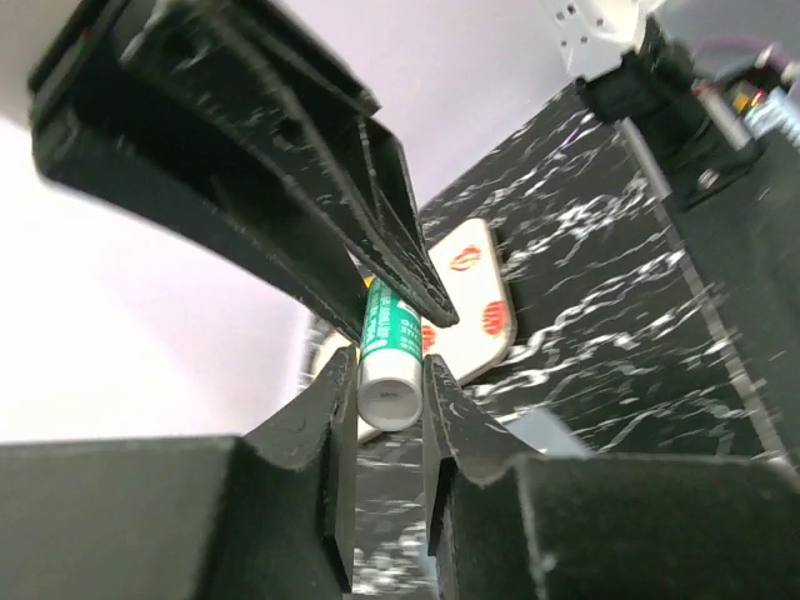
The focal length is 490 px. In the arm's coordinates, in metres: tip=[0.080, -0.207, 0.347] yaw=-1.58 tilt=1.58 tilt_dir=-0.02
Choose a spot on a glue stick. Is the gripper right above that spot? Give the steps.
Glue stick: pixel (390, 371)
Going straight down, the gripper lands at: (760, 565)
Offset right in the image ≈ 0.011 m, ignoring height (the point only appears left of the landing spot because of the viewpoint)
Offset up in the image ≈ -0.012 m, ignoring height (the point only appears above the landing spot because of the viewpoint)
Image right, in the arm's axes = (cos(yaw), sin(yaw)) = (cos(-1.58), sin(-1.58)) = (-0.009, -1.000)
Image up, in the arm's axes = (-sin(yaw), cos(yaw)) = (1.000, -0.009)
Move = offset right · image right + offset up · image up = 0.011 · (-0.009, -1.000) + (-0.012) · (1.000, -0.009) = (-0.012, -0.011) m
Target = tip + move = (0.080, -0.207) + (-0.012, -0.011) = (0.068, -0.218) m
Length of the move = √((-0.012)² + (-0.011)²) = 0.016 m
Lined up (within 0.02 m)? 0.016 < 0.02, so yes
